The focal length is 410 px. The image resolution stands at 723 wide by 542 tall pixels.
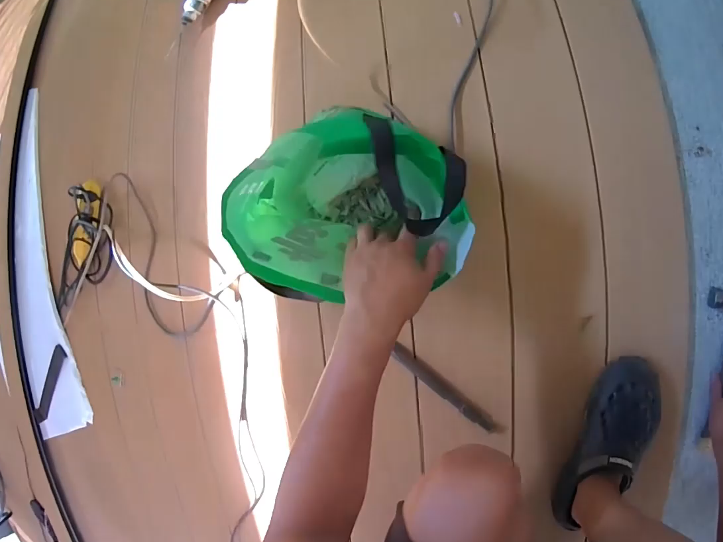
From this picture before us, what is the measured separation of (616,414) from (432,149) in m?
0.442

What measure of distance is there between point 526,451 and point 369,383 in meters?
0.356

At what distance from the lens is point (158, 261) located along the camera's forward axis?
2.495ft

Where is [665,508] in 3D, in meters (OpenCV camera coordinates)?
(0.562, 0.432, 0.498)

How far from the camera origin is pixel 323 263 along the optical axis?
1.699 ft

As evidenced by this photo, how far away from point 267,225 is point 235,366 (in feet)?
1.009

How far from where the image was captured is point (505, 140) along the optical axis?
1.863 ft

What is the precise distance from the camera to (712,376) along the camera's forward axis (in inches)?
18.69

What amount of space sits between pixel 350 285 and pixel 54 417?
1104mm

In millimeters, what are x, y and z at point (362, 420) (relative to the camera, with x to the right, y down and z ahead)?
(0, 147, 381)

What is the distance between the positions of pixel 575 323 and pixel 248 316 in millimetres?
541

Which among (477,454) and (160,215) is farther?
(160,215)

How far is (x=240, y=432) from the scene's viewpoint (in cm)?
71.3

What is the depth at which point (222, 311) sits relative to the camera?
717 mm

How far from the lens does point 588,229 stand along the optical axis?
536 millimetres

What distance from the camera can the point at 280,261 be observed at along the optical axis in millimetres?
498

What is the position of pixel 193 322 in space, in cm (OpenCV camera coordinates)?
(-32.5, 9.5, 73.7)

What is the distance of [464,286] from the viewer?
1.968 feet

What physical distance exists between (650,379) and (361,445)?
1.383 feet
